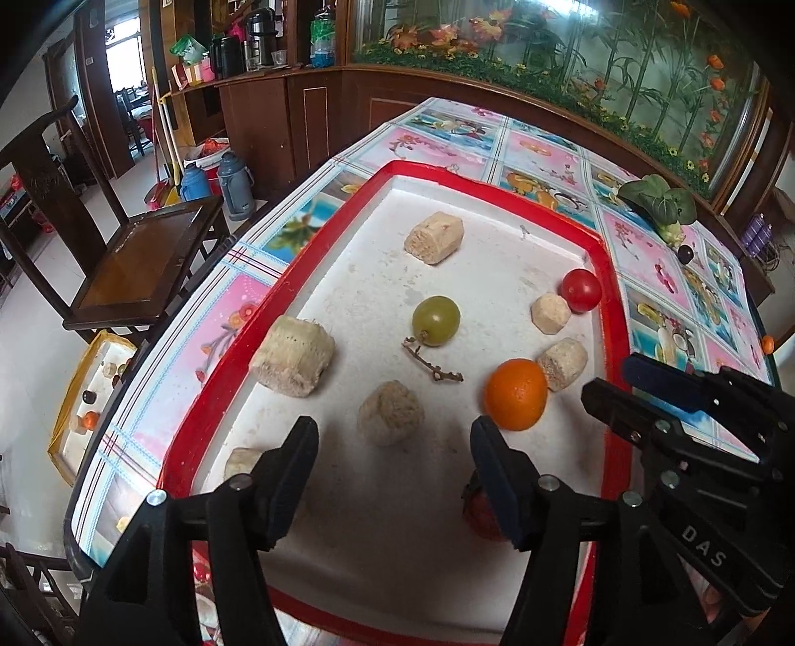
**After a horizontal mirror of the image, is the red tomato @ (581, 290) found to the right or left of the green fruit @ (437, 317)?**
left

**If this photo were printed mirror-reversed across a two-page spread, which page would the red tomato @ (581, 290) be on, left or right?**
left

